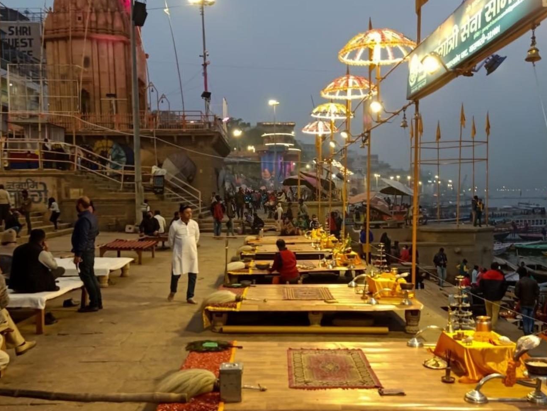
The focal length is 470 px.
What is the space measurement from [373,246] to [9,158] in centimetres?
1624

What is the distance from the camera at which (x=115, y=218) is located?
21.2 metres

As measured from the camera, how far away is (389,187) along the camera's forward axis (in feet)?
103

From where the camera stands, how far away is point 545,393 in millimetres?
4023

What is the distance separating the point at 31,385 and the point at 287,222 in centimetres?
1299

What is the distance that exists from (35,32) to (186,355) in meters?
49.3

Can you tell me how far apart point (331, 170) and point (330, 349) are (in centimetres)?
1456

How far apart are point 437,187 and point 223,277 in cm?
1557

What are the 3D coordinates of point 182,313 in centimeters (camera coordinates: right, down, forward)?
(-160, 190, 824)

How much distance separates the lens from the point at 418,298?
1109cm

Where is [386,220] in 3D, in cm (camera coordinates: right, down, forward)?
(669, 91, 2780)

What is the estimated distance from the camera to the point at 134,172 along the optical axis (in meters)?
20.3

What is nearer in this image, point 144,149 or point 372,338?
point 372,338

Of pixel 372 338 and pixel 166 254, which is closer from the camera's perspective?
pixel 372 338

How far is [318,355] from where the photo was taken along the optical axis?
203 inches

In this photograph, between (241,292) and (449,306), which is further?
(241,292)

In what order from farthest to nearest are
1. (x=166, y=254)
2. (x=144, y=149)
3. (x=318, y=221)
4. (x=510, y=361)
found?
1. (x=144, y=149)
2. (x=318, y=221)
3. (x=166, y=254)
4. (x=510, y=361)

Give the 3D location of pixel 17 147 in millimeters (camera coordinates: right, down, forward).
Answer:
(-12991, -2944, 23593)

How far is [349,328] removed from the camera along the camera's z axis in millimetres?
7280

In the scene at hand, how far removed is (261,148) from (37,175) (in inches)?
2014

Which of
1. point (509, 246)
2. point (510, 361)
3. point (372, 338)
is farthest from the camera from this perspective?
point (509, 246)

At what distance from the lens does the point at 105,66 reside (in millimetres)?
28874

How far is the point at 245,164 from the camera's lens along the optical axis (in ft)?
234
